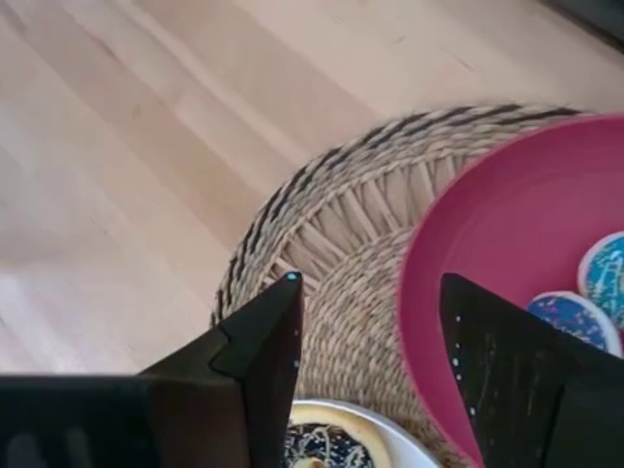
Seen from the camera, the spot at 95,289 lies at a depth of 375 millimetres.
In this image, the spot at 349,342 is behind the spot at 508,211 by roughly 53 millimetres.
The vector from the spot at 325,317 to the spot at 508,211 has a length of 132 millimetres.
